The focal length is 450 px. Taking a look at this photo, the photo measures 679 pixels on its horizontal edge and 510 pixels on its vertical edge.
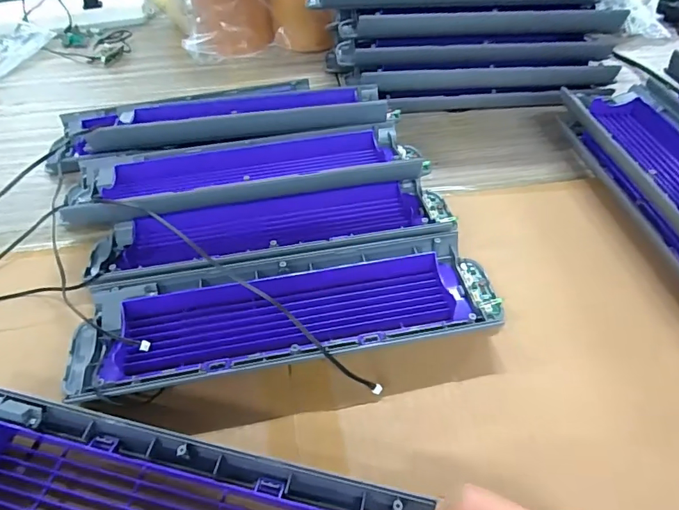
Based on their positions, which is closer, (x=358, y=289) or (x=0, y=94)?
(x=358, y=289)

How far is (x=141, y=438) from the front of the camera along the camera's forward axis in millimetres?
255

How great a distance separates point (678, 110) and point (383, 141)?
26.8 cm

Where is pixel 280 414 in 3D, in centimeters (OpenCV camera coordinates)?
(-3.7, 10.1, 28.6)

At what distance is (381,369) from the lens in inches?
11.99

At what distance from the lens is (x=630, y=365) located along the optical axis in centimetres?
29.9

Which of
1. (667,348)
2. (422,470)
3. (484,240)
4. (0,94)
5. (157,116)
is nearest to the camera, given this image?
(422,470)

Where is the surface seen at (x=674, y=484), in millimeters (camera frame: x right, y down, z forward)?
(193, 132, 260)

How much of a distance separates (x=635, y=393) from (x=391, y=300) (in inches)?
6.48

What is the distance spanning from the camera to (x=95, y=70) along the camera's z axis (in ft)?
2.065

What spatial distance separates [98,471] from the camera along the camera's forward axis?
10.18 inches

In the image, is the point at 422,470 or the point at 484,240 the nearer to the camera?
the point at 422,470

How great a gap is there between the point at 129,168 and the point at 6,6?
0.512m

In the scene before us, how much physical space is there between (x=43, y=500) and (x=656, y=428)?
1.180 feet

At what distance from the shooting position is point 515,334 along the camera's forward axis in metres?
0.317

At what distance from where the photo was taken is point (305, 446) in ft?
0.905

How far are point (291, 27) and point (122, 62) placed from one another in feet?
0.808

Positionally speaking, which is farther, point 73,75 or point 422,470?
point 73,75

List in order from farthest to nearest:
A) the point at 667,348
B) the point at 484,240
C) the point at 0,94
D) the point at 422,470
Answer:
the point at 0,94
the point at 484,240
the point at 667,348
the point at 422,470

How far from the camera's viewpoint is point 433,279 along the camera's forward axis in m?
0.329

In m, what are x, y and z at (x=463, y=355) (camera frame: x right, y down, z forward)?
(0.085, 0.069, 0.310)

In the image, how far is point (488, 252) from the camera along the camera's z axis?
0.380 metres

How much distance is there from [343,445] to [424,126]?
14.89 inches
